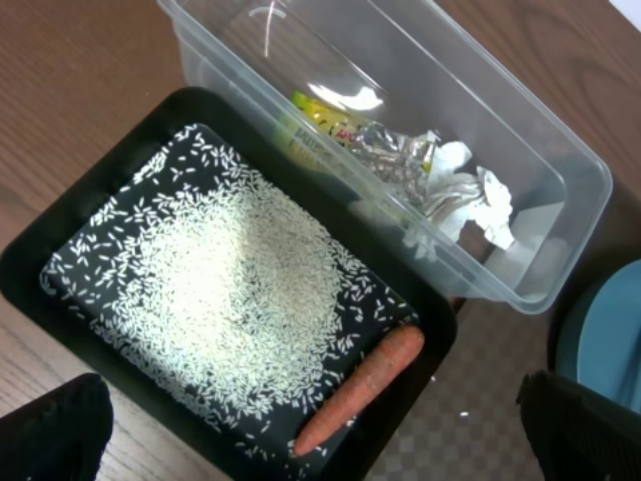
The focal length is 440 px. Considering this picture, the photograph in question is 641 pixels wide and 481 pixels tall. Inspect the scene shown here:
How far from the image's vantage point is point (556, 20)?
1.500ft

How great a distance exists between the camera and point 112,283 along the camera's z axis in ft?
0.989

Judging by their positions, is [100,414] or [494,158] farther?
[494,158]

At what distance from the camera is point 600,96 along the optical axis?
1.499 feet

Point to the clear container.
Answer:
[557,181]

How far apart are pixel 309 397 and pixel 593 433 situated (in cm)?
27.1

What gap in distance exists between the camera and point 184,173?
0.327 m

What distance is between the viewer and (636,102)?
469 millimetres

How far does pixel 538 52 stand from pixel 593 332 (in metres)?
0.280

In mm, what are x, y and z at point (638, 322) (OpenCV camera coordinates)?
(302, 78, 413)

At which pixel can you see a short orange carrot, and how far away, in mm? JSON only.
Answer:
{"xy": [361, 392], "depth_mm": 315}

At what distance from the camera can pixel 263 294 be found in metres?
0.328

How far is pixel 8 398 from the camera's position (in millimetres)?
278

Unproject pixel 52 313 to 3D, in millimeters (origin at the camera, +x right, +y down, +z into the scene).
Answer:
(-180, 49, 286)

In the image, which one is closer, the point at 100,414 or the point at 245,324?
the point at 100,414

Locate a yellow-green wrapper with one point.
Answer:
[323, 120]

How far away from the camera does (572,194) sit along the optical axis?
1.093 ft

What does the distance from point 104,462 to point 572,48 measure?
0.565 m

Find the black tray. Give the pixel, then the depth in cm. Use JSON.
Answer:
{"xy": [30, 254], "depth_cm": 27.7}

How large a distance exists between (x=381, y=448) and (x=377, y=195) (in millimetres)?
180

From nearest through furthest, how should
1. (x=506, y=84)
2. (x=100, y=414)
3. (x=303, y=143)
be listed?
1. (x=100, y=414)
2. (x=303, y=143)
3. (x=506, y=84)
